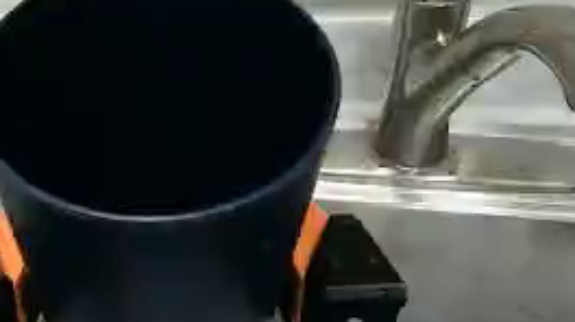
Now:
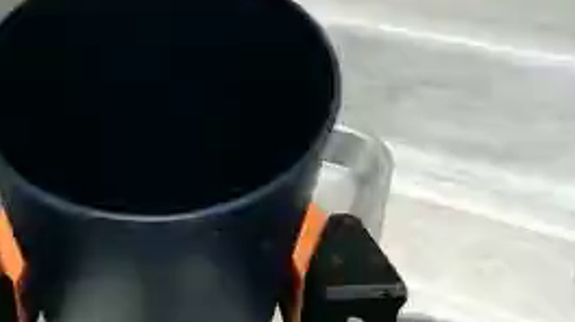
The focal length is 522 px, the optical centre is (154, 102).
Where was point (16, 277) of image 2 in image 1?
on the gripper
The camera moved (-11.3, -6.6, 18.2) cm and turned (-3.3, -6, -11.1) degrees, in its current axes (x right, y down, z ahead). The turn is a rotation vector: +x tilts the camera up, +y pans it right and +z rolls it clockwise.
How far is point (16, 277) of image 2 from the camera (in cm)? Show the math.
In image 1: it moves with the camera, so can't triangulate
Depth ≈ 13.4 cm
